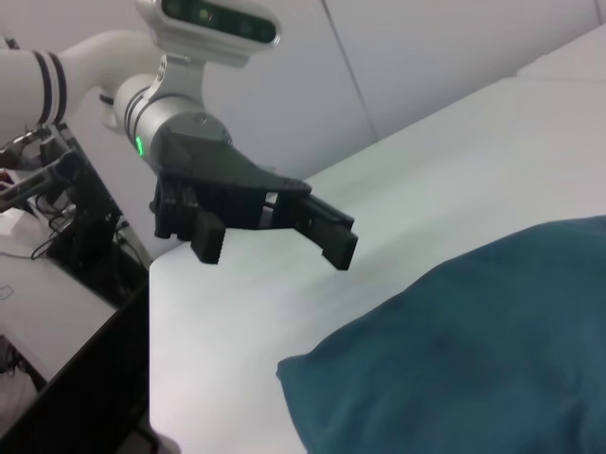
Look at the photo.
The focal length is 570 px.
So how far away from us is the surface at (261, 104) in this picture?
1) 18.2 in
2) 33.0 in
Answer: 2
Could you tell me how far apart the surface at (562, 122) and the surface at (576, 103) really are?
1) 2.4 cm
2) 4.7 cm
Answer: 2
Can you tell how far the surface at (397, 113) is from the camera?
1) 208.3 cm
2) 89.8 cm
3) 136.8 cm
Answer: 2
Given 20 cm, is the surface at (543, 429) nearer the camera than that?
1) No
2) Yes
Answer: 1
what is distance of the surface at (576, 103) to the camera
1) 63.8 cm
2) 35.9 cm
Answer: 1
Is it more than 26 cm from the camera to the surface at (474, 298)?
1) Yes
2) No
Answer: 1
